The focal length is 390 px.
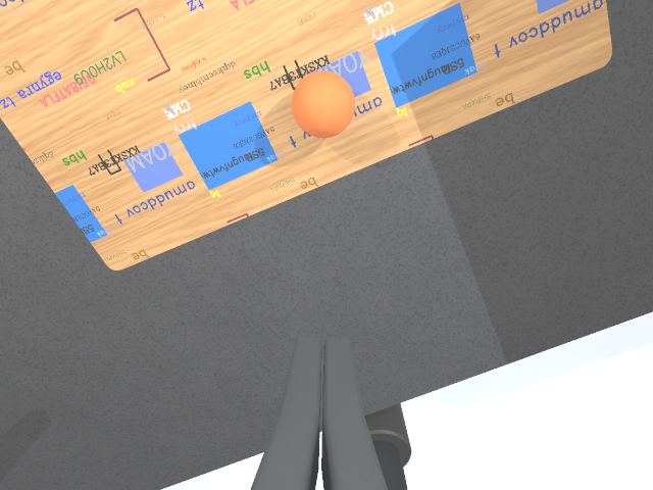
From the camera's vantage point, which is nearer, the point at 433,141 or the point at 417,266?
the point at 433,141

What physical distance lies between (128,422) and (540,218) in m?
0.58

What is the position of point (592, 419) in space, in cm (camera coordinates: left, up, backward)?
(-35.3, -23.1, -51.9)

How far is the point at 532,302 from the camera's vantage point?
18.28 inches

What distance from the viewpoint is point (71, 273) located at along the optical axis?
1.463 feet

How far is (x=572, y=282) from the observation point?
1.489 ft

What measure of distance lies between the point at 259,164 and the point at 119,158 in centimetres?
14.1

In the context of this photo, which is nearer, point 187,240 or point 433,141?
point 433,141

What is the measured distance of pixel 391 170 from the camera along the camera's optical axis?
1.319ft

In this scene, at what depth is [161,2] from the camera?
1.123 ft

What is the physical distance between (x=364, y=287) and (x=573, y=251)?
0.779ft

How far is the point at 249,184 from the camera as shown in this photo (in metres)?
0.41

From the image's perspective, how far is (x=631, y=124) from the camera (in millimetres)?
385

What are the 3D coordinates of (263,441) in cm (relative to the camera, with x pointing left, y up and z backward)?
(8.9, -27.7, -55.1)

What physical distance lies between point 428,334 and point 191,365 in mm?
301

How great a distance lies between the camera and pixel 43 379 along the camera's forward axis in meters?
0.51

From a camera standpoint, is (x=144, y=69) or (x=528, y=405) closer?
(x=144, y=69)
